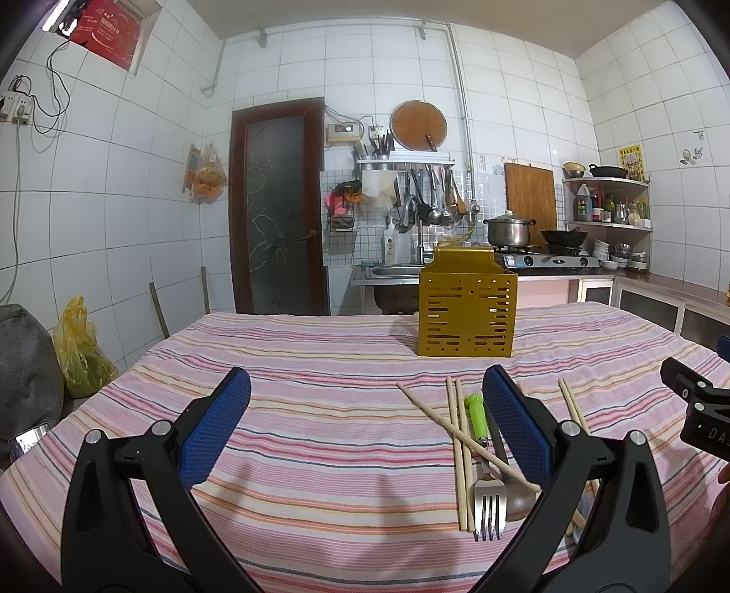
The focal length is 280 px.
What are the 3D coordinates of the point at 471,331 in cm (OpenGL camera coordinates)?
(16.3, -6.2, -40.5)

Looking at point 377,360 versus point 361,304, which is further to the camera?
point 361,304

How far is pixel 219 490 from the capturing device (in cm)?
16.1

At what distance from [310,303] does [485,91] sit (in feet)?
6.47

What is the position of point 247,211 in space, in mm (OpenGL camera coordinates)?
(-781, 524, -1702)

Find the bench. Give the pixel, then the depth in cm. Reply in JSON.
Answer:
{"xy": [283, 411], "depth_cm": 28.3}

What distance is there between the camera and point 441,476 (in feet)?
0.60

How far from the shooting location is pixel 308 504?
6.33 inches

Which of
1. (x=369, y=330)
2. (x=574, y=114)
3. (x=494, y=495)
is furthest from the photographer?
(x=574, y=114)

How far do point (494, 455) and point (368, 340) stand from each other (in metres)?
0.32

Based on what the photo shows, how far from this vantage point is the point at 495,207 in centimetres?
167.0

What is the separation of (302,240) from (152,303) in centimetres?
99.9

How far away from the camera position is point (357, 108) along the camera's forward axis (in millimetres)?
1563

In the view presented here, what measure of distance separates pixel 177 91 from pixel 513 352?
2.11 meters

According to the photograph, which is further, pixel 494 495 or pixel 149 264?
pixel 149 264

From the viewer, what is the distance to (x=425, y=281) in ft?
1.34

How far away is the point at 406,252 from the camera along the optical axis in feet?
5.53

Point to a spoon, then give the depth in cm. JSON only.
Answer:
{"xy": [518, 495], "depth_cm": 14.4}

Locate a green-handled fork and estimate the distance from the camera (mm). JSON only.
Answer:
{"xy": [484, 461], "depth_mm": 193}

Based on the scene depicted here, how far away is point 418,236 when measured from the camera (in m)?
1.63

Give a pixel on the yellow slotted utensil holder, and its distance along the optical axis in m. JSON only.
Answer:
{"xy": [468, 315], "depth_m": 0.402}
